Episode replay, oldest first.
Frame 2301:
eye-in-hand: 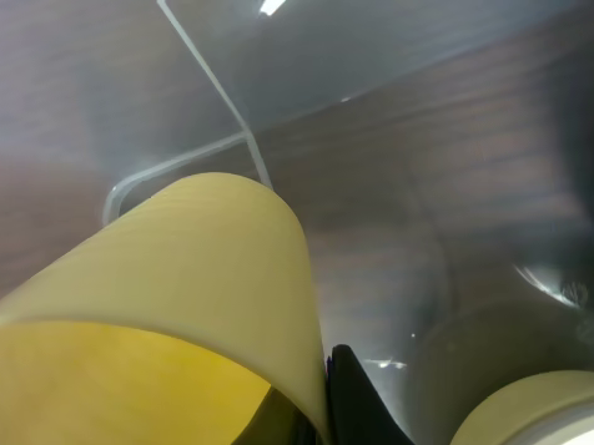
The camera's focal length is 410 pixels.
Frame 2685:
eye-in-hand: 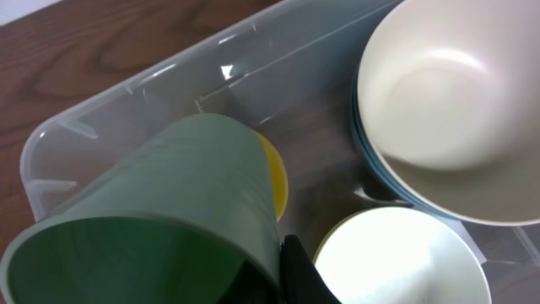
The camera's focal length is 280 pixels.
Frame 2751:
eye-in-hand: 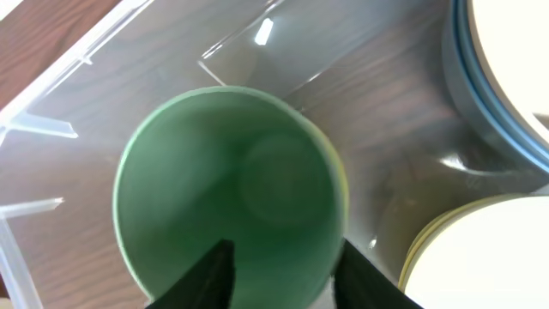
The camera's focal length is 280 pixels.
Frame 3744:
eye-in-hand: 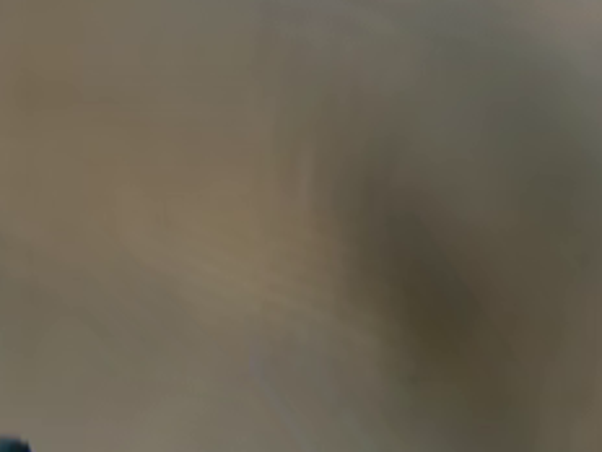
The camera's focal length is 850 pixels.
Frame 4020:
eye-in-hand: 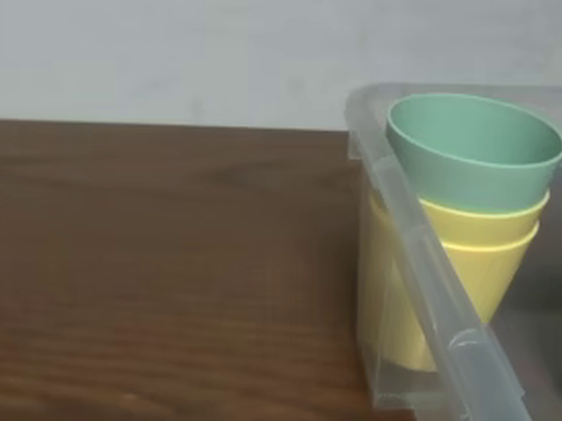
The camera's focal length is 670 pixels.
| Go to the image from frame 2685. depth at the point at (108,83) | 30.7 centimetres |
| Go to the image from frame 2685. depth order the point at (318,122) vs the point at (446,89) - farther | the point at (318,122) |
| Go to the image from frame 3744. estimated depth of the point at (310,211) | 49.5 centimetres |
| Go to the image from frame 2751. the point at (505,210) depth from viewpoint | 12.3 centimetres |
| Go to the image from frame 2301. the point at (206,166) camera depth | 17.9 centimetres |
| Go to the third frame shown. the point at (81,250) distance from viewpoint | 26.5 centimetres |
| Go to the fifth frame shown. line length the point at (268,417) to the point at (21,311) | 16.0 centimetres |
